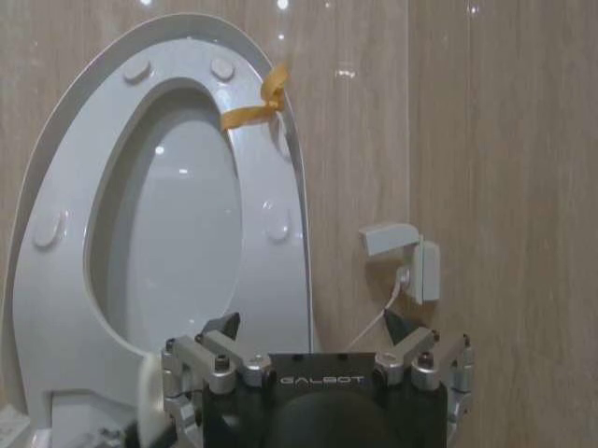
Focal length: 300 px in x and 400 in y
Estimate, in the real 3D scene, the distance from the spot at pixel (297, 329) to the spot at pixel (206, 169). The distance is about 235mm.
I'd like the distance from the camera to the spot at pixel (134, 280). Maybe 442mm.
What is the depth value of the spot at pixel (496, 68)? The depth is 455mm.
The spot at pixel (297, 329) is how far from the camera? Depth: 383mm.
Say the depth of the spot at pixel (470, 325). That's 494mm.
